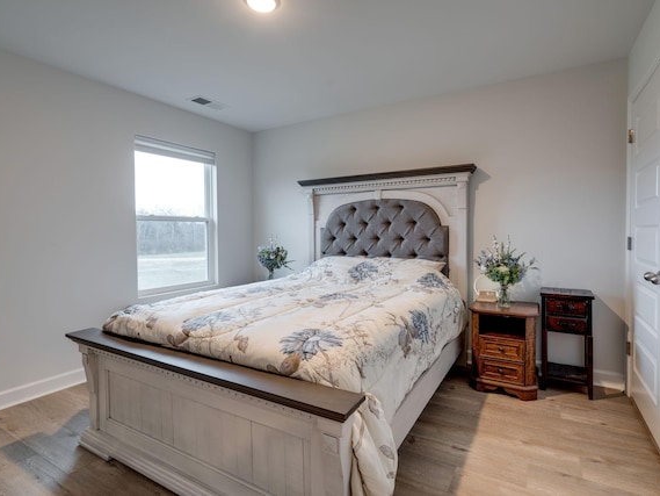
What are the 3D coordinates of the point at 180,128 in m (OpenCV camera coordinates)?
(-1.49, -1.20, 3.61)

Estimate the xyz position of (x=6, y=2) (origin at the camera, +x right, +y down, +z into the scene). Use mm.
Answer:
(-1768, -1340, 1999)

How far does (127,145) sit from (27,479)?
250 cm

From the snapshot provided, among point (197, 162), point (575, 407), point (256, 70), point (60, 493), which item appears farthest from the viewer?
point (197, 162)

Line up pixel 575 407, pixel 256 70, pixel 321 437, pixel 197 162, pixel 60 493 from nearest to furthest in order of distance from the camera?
pixel 321 437 < pixel 60 493 < pixel 575 407 < pixel 256 70 < pixel 197 162

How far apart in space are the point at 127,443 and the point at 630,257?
3.30 meters

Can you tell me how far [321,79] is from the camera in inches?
115

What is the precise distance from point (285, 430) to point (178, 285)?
2.82m

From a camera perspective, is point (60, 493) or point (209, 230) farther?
point (209, 230)

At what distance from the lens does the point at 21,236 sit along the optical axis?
8.57ft

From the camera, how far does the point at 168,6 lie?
6.62ft

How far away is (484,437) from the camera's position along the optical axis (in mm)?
2004

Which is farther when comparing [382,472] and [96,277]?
[96,277]

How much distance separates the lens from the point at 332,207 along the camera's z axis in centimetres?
374

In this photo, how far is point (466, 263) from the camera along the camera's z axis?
302 cm

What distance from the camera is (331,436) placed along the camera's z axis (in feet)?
3.73

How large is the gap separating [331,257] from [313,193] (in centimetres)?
79

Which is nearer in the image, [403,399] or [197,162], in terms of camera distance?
[403,399]

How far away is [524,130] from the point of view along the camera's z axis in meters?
2.86

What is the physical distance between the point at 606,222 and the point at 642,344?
2.97ft

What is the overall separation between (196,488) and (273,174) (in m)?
3.33

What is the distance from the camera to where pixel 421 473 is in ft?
5.60

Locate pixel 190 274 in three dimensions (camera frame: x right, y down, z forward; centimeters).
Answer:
(-148, 28, 385)
